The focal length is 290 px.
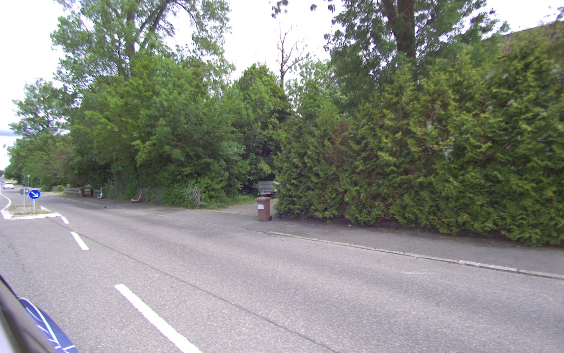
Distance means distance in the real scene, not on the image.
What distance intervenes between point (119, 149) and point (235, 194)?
10.1 m

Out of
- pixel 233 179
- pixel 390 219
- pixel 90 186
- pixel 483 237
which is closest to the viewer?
pixel 483 237

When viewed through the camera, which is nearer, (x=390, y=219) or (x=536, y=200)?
(x=536, y=200)

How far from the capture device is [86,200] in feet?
84.7

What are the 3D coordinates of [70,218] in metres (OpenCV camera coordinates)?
(-8.61, 1.73, 12.17)

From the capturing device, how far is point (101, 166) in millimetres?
27730

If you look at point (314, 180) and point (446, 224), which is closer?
point (446, 224)

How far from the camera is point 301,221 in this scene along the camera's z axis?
36.4 feet

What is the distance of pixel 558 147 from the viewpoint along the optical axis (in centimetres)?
656

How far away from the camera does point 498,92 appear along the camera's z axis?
288 inches

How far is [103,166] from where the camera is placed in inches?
1098

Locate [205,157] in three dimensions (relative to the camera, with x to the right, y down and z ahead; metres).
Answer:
(-4.58, -1.13, 18.56)

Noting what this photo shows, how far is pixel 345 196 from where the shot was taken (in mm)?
9987

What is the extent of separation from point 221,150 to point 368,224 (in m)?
15.8

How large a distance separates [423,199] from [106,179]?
2814 centimetres

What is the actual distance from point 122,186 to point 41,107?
36.0 m

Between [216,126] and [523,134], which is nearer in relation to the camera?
[523,134]

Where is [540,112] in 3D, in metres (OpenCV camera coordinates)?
(5.87, -1.37, 6.53)

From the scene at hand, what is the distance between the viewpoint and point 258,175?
25214 millimetres

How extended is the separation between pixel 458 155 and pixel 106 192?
28.5m

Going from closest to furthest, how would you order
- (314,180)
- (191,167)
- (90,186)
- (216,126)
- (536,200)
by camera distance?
(536,200), (314,180), (191,167), (216,126), (90,186)

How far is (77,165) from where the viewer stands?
1058 inches

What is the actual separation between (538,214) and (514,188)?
694 mm
